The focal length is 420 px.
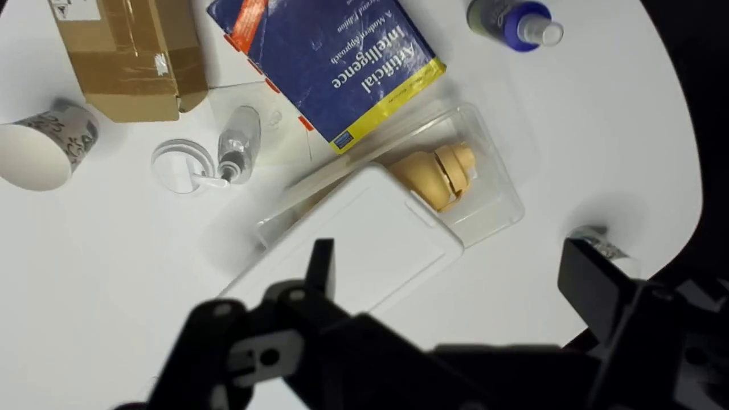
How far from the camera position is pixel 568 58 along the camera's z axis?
591 millimetres

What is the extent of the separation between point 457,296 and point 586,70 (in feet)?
1.444

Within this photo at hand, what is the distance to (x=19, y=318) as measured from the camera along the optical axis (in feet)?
2.423

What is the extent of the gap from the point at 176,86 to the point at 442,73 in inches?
13.15

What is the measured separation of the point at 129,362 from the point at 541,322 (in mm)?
822

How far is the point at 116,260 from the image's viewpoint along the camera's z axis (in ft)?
2.282

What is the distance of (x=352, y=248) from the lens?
1.886ft

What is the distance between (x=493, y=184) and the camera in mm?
632

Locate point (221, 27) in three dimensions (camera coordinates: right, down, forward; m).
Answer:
(-0.173, -0.211, 0.494)

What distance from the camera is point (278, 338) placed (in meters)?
0.112

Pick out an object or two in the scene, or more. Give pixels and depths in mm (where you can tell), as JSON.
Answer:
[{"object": "pump", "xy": [212, 181], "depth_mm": 454}, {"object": "clear bin", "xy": [489, 199]}]

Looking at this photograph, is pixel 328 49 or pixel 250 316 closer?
pixel 250 316

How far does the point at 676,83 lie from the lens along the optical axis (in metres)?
0.627

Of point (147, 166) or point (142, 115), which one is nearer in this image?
point (142, 115)

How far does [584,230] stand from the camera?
2.430 feet

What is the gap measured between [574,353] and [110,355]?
0.922 metres

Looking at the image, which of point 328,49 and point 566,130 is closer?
point 328,49

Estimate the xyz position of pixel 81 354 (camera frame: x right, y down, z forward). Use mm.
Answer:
(-544, 282, 795)
